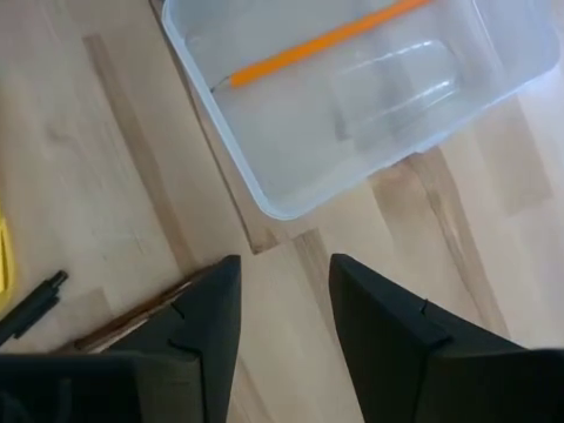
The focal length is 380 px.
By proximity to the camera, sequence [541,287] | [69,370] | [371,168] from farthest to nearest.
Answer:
[541,287]
[371,168]
[69,370]

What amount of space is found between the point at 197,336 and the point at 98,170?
7.19 inches

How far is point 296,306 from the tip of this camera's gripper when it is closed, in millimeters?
137

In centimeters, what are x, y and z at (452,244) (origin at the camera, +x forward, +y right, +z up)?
(27.0, 11.7, -2.3)

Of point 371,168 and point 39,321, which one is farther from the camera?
point 371,168

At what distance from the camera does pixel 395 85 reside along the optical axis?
0.261m

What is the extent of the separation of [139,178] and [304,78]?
12.0 centimetres

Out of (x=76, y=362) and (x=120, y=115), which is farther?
(x=120, y=115)

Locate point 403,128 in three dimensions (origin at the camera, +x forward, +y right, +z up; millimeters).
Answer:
(262, 81, 56)

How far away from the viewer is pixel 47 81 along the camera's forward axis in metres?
0.207

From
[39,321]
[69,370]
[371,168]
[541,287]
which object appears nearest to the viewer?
[69,370]

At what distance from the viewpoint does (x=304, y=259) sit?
243 millimetres

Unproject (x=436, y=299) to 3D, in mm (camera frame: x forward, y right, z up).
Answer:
(266, 104, -59)

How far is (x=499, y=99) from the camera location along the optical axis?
282 millimetres

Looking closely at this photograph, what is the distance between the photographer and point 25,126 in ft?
0.668

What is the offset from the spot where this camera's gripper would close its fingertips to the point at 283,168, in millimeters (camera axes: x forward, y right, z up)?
(131, -3, 45)

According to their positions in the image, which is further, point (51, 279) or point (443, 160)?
point (443, 160)

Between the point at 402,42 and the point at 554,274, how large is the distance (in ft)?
0.657

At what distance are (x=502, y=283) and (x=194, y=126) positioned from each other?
0.237 m

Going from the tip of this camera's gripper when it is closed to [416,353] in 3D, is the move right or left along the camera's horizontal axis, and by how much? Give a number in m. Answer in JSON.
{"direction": "right", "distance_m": 0.019}

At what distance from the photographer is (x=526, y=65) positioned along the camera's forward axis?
289 millimetres

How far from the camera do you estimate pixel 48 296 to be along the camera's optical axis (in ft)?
0.659

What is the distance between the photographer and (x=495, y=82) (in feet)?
0.924

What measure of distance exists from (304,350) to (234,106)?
15.8 cm

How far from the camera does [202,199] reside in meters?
0.227

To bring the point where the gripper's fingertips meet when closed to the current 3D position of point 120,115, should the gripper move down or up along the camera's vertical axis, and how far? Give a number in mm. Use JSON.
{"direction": "up", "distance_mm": 74}

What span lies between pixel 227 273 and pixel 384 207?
0.613 ft
